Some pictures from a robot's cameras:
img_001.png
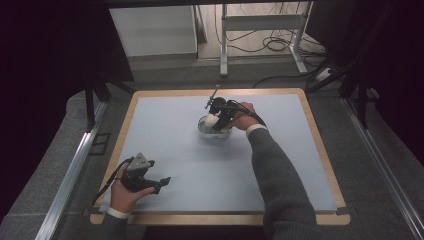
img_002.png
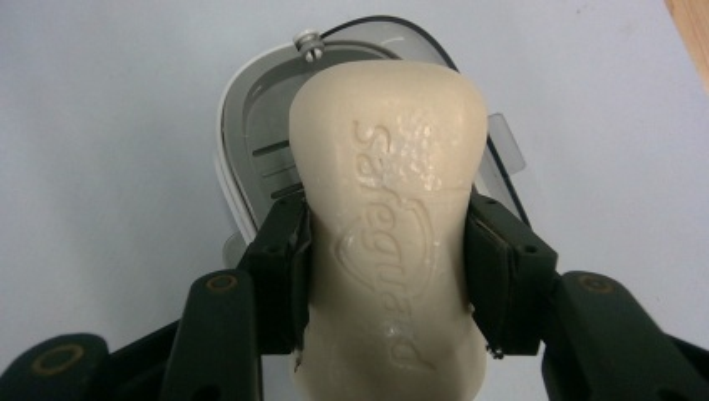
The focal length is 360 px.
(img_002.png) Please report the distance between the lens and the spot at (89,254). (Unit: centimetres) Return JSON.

{"answer_cm": 15.6}

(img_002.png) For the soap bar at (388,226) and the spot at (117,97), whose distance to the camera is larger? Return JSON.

{"answer": "spot at (117,97)"}

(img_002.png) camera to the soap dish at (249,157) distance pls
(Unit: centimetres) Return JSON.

{"answer_cm": 11.8}

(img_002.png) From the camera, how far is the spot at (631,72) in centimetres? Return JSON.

{"answer_cm": 20.3}

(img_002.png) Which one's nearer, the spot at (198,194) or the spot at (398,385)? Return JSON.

{"answer": "spot at (398,385)"}

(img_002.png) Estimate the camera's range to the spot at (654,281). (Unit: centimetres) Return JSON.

{"answer_cm": 19.4}

